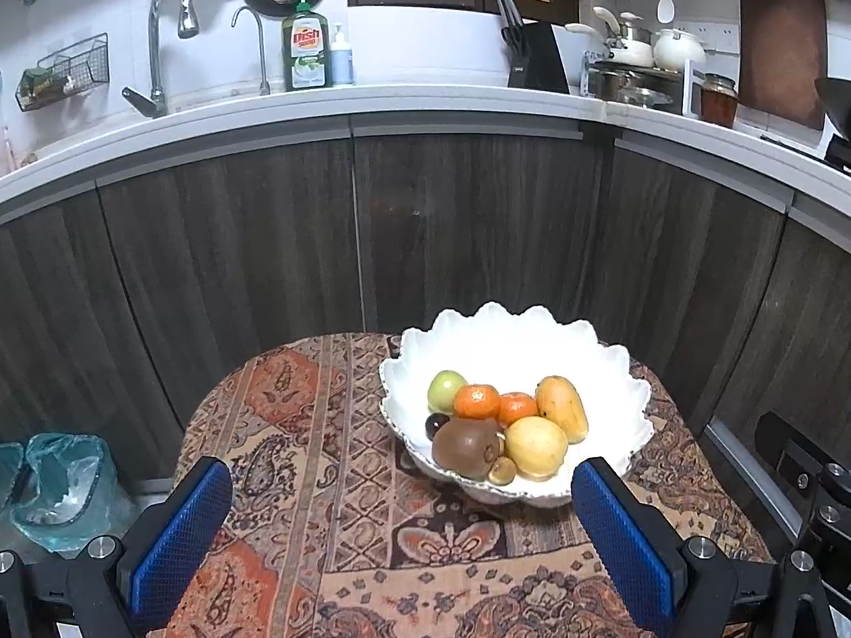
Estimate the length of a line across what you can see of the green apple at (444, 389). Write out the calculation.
True span ≈ 4.7 cm
Edges: (434, 412), (454, 371)
Apparent span = √((454 − 434)² + (412 − 371)²) = 46 px
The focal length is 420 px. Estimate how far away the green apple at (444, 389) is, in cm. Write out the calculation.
Depth = focal length × true span / apparent span = 420 × 4.7 / 46 = 42.9 cm
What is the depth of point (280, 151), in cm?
52.4
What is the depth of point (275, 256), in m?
0.612
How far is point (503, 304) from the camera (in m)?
0.765
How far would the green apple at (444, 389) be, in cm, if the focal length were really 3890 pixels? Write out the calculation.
Depth = focal length × true span / apparent span = 3890 × 4.7 / 46 = 397.5 cm
